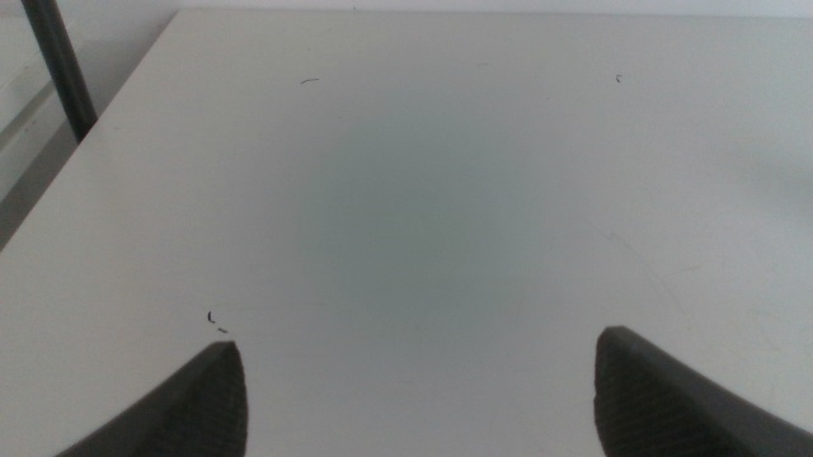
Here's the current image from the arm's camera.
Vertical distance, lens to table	218 mm
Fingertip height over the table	119 mm
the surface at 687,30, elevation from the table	0 mm
